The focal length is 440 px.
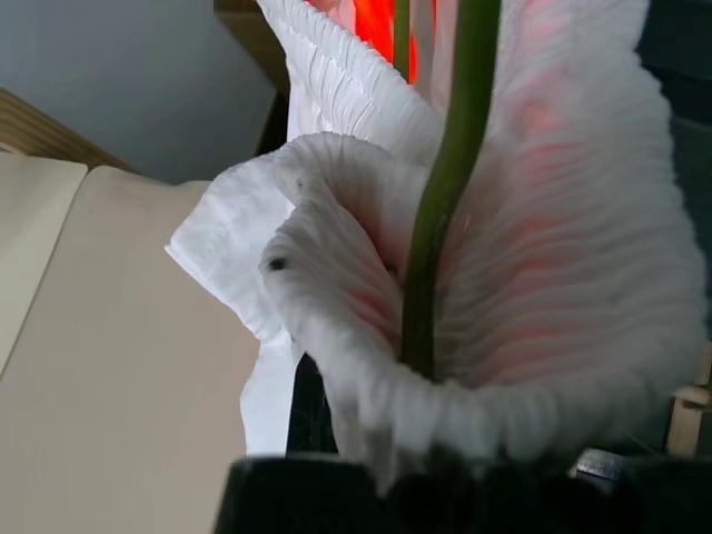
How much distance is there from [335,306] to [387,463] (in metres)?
0.03

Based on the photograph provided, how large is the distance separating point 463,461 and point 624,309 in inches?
1.97

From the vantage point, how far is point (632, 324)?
0.292 feet

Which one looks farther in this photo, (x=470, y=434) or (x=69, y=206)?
(x=69, y=206)

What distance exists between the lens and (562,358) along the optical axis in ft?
0.29

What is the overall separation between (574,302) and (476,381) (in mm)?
28

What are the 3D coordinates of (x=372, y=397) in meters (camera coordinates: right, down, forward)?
(0.004, 0.024, 0.079)

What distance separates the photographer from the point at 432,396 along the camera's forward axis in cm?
7.7

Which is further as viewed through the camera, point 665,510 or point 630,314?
point 630,314

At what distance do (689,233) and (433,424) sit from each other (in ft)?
0.26

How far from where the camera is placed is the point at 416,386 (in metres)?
0.08

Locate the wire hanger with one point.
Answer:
(438, 200)

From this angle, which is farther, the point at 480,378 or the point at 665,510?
the point at 480,378

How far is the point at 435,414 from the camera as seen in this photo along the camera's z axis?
7.5cm

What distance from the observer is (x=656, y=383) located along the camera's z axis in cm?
7.9

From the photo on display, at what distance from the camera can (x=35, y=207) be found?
0.45 metres

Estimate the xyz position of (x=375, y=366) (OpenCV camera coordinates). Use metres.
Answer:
(0.005, 0.019, 0.083)

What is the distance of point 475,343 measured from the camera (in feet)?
0.33
